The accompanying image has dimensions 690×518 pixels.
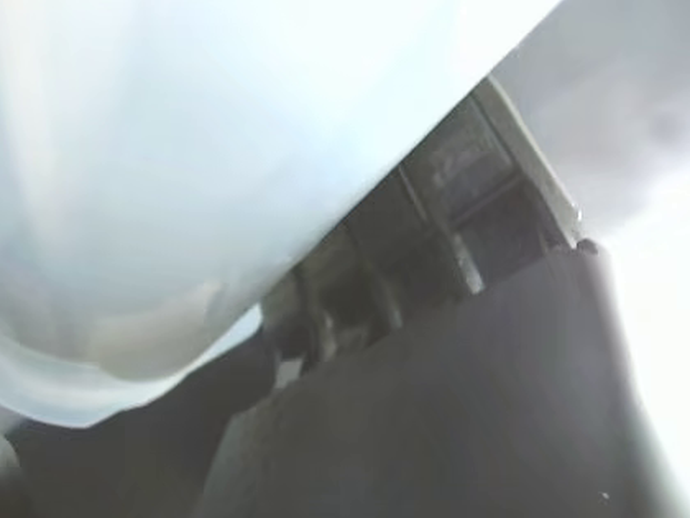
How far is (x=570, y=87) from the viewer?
449mm

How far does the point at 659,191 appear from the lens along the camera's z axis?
473 mm

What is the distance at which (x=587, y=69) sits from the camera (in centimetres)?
43.7

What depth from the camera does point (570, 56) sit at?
436 mm

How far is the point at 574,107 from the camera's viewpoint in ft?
1.501

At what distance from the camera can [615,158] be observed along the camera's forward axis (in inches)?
18.50

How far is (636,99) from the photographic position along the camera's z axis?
1.434 ft

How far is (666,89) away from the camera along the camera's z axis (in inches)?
16.79

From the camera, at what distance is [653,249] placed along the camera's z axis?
0.506 m
